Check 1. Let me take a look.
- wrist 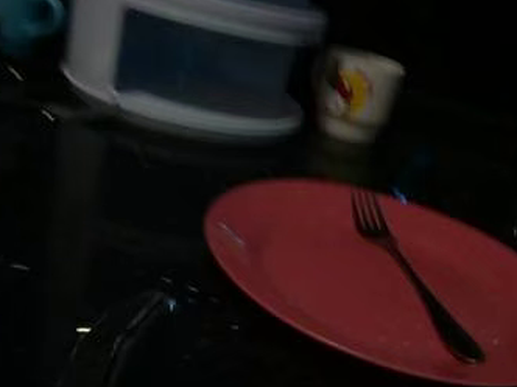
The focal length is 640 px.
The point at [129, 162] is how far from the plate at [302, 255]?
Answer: around 15.9 centimeters
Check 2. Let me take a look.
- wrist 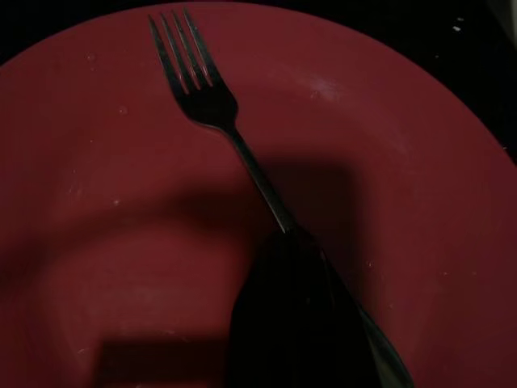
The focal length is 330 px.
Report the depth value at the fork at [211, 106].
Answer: around 12.7 centimeters
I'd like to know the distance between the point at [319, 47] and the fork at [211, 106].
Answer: around 4.8 centimeters
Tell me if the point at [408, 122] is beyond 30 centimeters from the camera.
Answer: no
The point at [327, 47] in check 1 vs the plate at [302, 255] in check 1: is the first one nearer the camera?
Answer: no
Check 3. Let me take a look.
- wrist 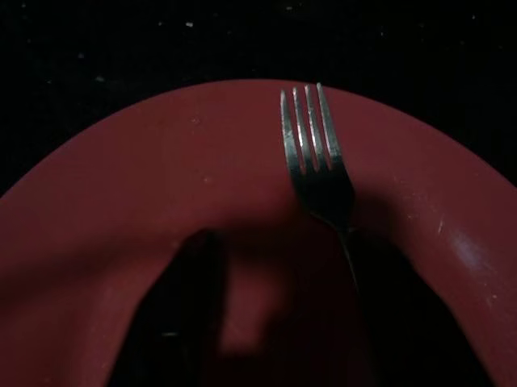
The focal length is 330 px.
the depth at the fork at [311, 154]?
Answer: around 11.3 centimeters
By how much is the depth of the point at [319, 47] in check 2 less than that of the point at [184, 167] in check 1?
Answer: 35.2 centimeters
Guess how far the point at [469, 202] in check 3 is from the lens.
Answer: around 10.4 centimeters
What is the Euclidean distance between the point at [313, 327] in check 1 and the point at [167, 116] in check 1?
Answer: around 32.3 centimeters
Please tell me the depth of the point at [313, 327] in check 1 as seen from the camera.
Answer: around 28.4 centimeters
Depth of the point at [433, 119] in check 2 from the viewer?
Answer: around 12.1 centimeters
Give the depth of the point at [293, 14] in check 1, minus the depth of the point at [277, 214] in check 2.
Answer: 46.2 centimeters
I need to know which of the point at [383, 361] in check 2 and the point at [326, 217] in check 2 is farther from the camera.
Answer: the point at [326, 217] in check 2
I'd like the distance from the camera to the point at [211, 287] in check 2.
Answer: around 10.8 centimeters
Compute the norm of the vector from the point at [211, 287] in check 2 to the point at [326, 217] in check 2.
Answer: around 4.6 centimeters
